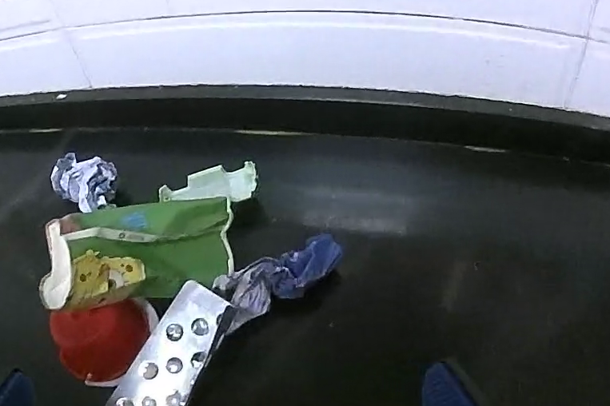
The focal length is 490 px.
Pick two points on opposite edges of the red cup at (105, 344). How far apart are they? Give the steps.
Real span ≈ 6.3 cm
Edges: (57, 353), (149, 337)
Span in the image = √((149 - 57)² + (353 - 337)²) = 93 px
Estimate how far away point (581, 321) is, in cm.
27.8
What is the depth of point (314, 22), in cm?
35.2
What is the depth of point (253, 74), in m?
0.411
